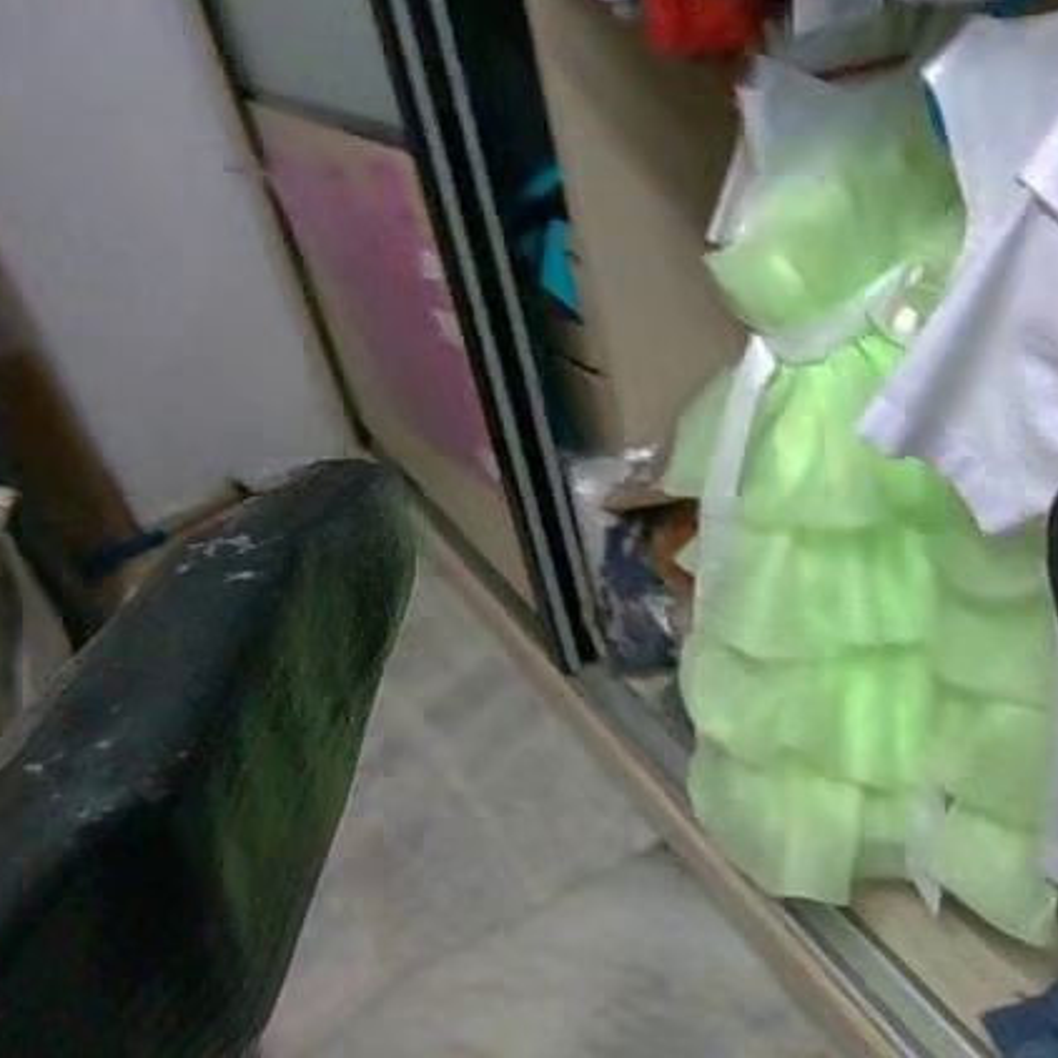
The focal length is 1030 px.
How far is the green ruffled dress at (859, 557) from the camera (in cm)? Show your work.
Actual span ≈ 52.5 cm
Opposite edges: (830, 149), (883, 877)
Span in pixels = sqrt((883 - 830)^2 + (877 - 149)^2) = 730 px
Distance = focal length * actual span / span in pixels = 1030 * 52.5 / 730 = 74.1 cm
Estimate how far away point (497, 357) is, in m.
0.958
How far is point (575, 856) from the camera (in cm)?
102.5
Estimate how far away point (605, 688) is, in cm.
111.0
